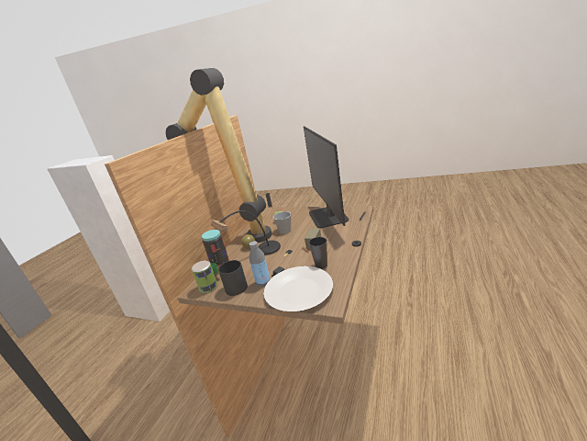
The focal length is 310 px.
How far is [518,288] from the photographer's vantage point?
222.8cm

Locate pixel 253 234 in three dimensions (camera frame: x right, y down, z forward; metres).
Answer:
(-0.199, 0.071, 1.533)

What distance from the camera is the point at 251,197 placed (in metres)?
1.453

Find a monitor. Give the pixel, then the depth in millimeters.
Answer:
(325, 179), 1493 millimeters

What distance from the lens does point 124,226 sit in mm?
2263

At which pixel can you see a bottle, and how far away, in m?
[259, 265], 1.153 m

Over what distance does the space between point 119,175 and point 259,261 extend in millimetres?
557

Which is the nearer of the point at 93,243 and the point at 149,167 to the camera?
the point at 149,167

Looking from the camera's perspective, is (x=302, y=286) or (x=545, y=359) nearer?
(x=302, y=286)

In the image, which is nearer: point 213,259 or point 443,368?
point 213,259

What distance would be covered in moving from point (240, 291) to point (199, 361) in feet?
1.633

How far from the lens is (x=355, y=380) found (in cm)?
180.7

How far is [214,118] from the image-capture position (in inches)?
51.56

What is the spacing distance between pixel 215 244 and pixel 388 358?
1319 mm

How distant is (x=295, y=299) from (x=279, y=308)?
0.248 feet

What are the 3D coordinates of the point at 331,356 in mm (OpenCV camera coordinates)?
(245, 877, 1983)

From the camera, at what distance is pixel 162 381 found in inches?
80.11

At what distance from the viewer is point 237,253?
4.815ft

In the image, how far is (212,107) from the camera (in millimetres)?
1289

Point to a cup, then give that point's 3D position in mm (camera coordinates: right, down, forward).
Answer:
[319,252], at (101, 122, 1191)
